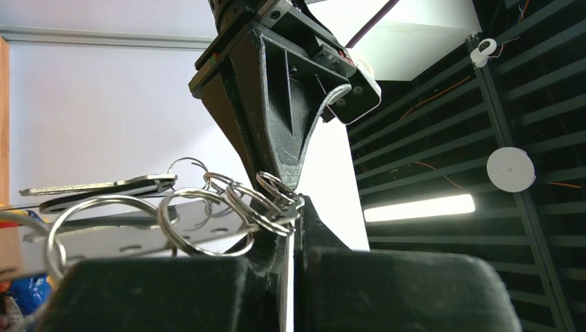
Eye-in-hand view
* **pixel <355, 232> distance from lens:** 0.979 meters
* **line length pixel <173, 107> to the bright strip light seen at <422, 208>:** 1.837 meters
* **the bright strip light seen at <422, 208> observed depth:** 2.090 meters
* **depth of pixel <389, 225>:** 2.654 meters
